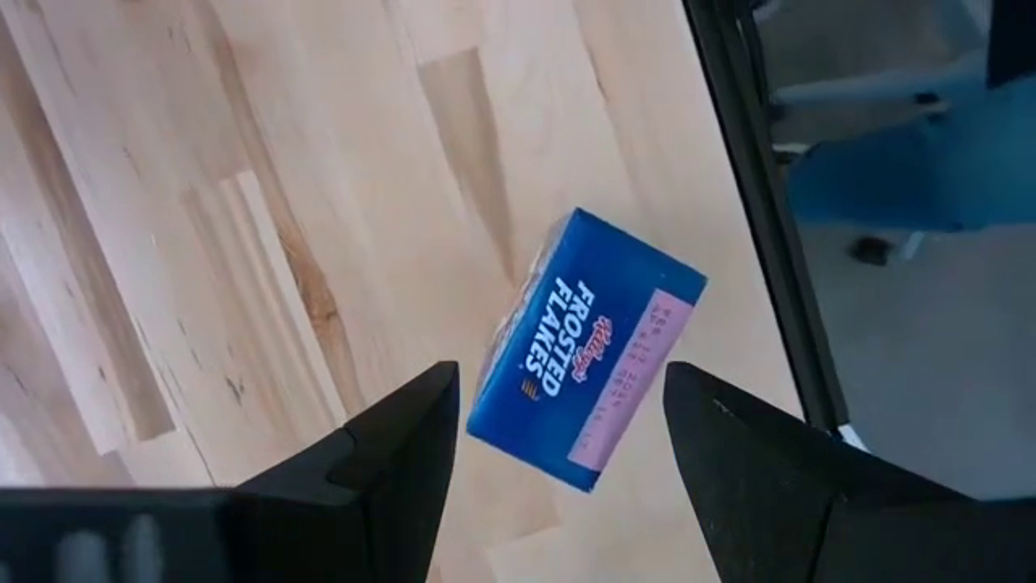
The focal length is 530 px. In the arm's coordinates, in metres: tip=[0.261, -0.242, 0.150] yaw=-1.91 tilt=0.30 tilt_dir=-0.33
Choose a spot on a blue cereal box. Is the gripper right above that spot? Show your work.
Blue cereal box: pixel (586, 347)
Going straight down, the gripper lands at: (558, 358)
Error right in the picture ~ 0.008 m
Error up in the picture ~ 0.004 m
Picture right, in the arm's axes = (cos(yaw), sin(yaw)) = (cos(-1.91), sin(-1.91)) = (-0.333, -0.943)
Picture up, in the arm's axes = (-sin(yaw), cos(yaw)) = (0.943, -0.333)
Move = error right * picture right + error up * picture up = 0.008 * (-0.333, -0.943) + 0.004 * (0.943, -0.333) = (0.001, -0.009) m
Goal = tip + move = (0.261, -0.242) + (0.001, -0.009) = (0.262, -0.251) m
Distance to move = sqrt(0.001**2 + (-0.009)**2) = 0.009 m
Lined up (within 0.02 m)? 0.009 < 0.02, so yes
